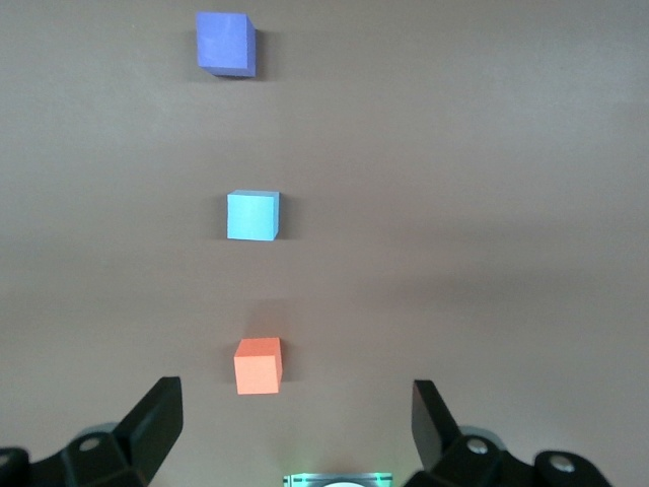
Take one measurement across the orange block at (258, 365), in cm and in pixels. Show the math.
Physical size ≈ 8.3 cm
Opposite edges: (258, 338), (258, 394)
Apparent size = 394 − 338 = 56 px
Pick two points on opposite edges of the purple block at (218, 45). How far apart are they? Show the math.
Physical size ≈ 7.3 cm
Opposite edges: (197, 45), (256, 45)
Apparent size = 256 − 197 = 59 px
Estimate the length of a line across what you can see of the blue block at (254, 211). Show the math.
Physical size ≈ 6.6 cm
Opposite edges: (254, 191), (254, 240)
Apparent size = 240 − 191 = 49 px
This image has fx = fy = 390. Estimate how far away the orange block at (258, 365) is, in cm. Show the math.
Depth = focal length × physical size / apparent size = 390 × 8.3 / 56 = 57.8 cm
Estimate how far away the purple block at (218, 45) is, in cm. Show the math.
Depth = focal length × physical size / apparent size = 390 × 7.3 / 59 = 48.3 cm
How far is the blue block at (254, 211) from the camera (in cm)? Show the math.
Depth = focal length × physical size / apparent size = 390 × 6.6 / 49 = 52.5 cm
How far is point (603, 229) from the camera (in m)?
0.595
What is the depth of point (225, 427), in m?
0.669
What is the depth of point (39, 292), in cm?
60.2
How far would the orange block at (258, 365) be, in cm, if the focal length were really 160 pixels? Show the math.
Depth = focal length × physical size / apparent size = 160 × 8.3 / 56 = 23.7 cm
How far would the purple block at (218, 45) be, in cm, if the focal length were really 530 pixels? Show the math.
Depth = focal length × physical size / apparent size = 530 × 7.3 / 59 = 65.6 cm
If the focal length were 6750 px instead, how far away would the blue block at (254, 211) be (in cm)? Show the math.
Depth = focal length × physical size / apparent size = 6750 × 6.6 / 49 = 909.2 cm
